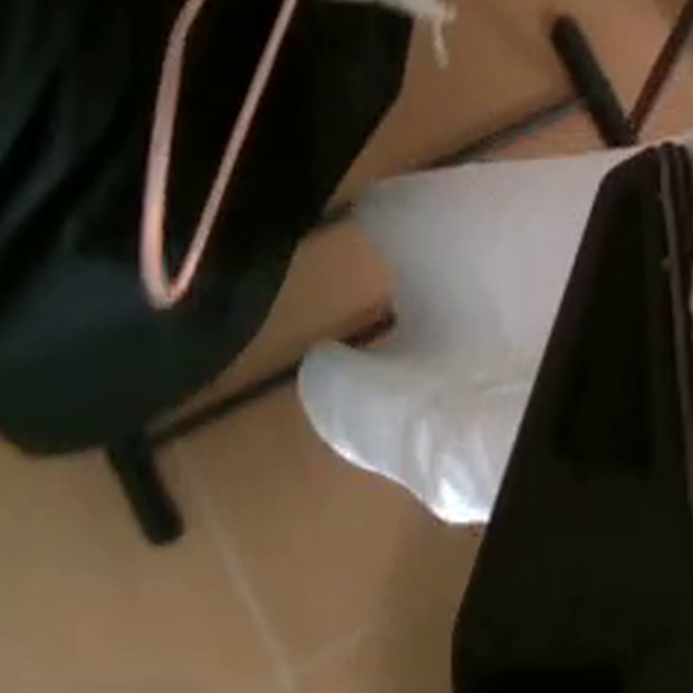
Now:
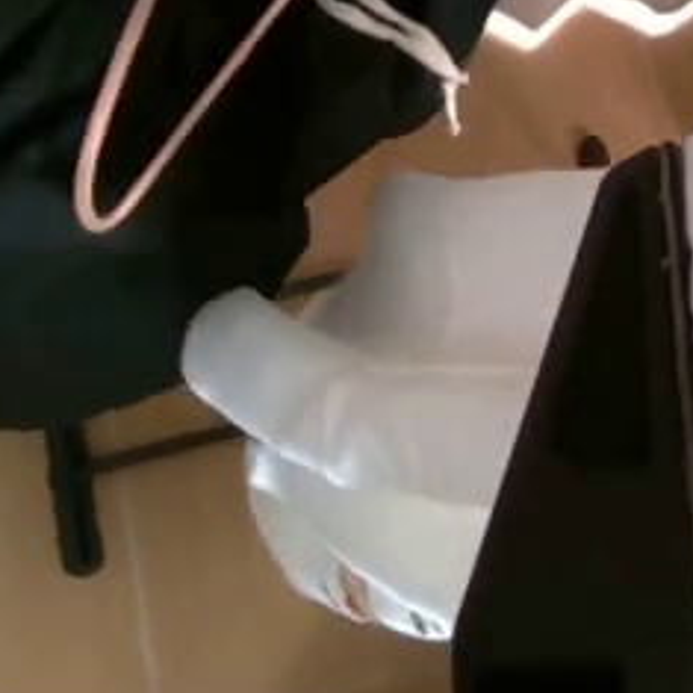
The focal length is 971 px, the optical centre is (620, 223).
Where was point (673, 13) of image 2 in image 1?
out of view
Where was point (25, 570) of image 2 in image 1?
[107, 555]
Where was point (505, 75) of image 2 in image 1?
out of view
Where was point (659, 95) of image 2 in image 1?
out of view
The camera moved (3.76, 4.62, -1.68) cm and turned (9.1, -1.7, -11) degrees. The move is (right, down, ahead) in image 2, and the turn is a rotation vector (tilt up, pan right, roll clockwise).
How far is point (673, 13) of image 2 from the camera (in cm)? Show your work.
Same point in image 1: out of view, so can't triangulate
Estimated depth ≈ 157.7 cm
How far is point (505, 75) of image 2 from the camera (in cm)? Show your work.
Same point in image 1: out of view, so can't triangulate
Estimated depth ≈ 147.5 cm
